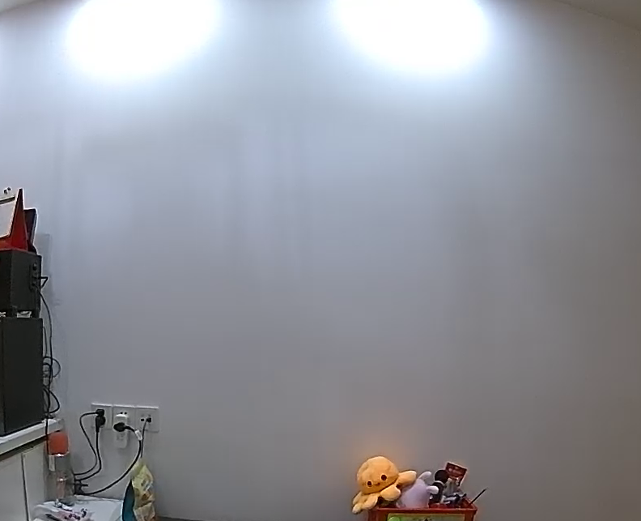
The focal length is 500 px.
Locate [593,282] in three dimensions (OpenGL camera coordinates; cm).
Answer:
(100.1, -1.4, -164.0)

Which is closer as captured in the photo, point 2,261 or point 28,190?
point 2,261

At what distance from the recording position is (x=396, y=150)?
1.675 metres

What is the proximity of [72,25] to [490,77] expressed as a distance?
1.628m

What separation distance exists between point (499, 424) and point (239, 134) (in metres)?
1.291

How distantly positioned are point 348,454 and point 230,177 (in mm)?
975

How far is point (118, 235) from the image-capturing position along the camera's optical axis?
62.48 inches

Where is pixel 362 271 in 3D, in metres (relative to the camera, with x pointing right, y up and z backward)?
(0.135, -0.031, -1.596)

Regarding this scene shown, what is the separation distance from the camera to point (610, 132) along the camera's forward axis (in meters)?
1.754

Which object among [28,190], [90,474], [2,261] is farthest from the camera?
[28,190]

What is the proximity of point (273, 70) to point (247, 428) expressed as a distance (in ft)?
4.074

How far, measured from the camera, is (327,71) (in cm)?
172.0

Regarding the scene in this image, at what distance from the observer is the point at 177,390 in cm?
150.8

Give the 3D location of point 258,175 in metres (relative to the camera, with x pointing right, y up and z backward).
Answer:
(-0.194, 0.285, -1.638)

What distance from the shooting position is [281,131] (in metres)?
1.669

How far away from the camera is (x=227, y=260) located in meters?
1.583

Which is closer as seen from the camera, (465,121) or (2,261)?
(2,261)

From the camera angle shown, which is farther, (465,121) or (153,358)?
(465,121)

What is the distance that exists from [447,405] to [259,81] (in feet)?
4.142

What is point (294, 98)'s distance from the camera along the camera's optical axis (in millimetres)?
1694

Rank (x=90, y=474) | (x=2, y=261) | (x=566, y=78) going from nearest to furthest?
(x=2, y=261) → (x=90, y=474) → (x=566, y=78)

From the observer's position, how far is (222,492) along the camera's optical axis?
1462mm

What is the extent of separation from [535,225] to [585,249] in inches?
8.73
